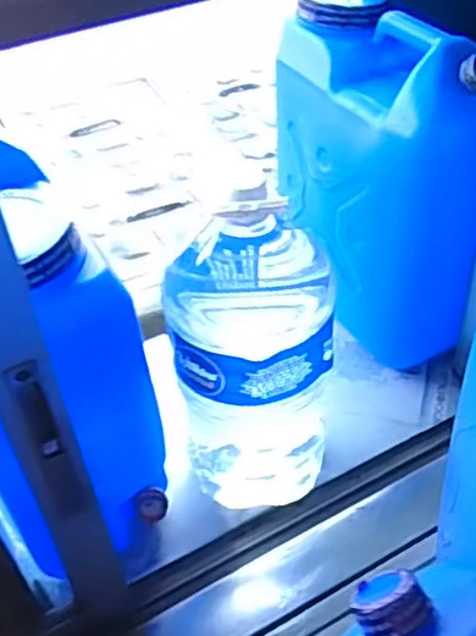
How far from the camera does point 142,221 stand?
7.469 feet

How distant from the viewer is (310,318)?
713 millimetres

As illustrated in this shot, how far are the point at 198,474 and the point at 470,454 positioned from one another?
1.389ft

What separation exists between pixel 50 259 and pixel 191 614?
1.426ft

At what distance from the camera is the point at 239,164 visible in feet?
8.395

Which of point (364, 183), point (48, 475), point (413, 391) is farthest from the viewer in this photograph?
point (413, 391)

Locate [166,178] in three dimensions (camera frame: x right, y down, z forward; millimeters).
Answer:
(-224, -439, 2488)

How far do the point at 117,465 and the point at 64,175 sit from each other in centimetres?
190.2

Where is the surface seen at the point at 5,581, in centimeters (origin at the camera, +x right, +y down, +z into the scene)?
(-22.6, 25.7, 72.4)

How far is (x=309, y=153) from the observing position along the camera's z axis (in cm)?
101.4

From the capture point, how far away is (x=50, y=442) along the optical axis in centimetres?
59.7

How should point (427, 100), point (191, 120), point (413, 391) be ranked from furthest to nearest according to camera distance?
point (191, 120) → point (413, 391) → point (427, 100)

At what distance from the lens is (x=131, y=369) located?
0.720m

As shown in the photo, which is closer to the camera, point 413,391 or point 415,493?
point 415,493

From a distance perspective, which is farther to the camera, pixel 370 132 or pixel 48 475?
pixel 370 132

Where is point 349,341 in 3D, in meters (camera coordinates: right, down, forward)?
(0.171, 0.036, 1.136)

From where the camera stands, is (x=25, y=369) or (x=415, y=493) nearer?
(x=25, y=369)

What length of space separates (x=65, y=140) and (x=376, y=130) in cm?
204.1

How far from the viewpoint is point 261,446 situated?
898mm

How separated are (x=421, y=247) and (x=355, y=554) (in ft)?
1.311

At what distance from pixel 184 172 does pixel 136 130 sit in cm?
40.2

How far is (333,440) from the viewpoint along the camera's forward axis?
988 millimetres

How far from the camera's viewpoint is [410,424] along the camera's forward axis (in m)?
1.001
